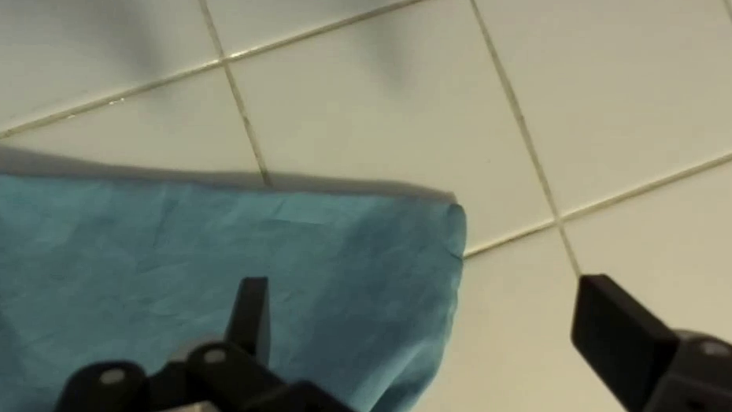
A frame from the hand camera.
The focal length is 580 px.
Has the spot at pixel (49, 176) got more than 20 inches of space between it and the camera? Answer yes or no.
No
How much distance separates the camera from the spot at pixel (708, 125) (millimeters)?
Around 274 millimeters.
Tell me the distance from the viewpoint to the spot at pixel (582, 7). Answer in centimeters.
Looks like 27.0 centimeters.
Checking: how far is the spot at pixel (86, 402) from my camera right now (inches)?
That's 3.7 inches.
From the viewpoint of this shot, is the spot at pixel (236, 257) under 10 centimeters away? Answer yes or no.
No
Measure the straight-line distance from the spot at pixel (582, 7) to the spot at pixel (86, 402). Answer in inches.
The distance is about 10.1 inches.
